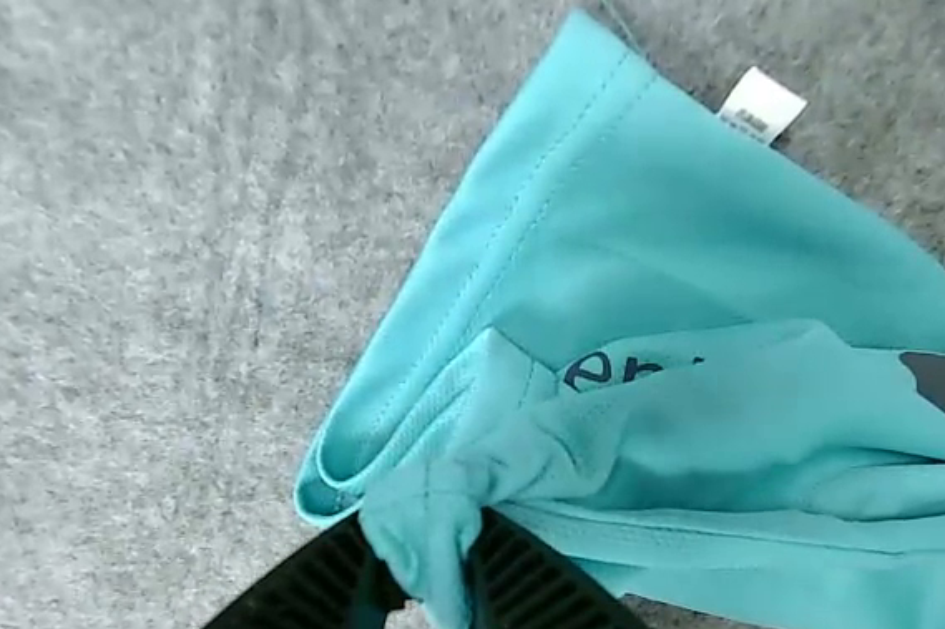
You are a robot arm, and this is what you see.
depth from camera for the white neck label
Report lengths in centimetres.
14.4 cm
How far should the jaws open to grab the white neck label, in centimetres?
1.3 cm
